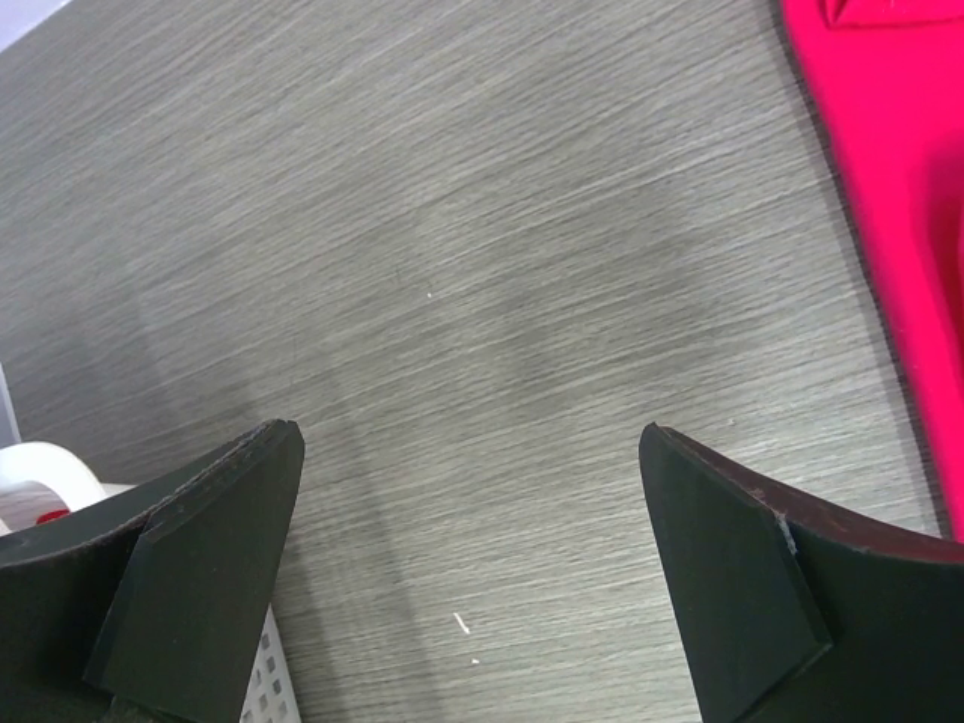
How far forward of the tool tip is the pink cloth at (x=881, y=61), along the tool axis? About 4.7 inches
Check whether the pink cloth at (x=881, y=61) lies right of the TCP. Yep
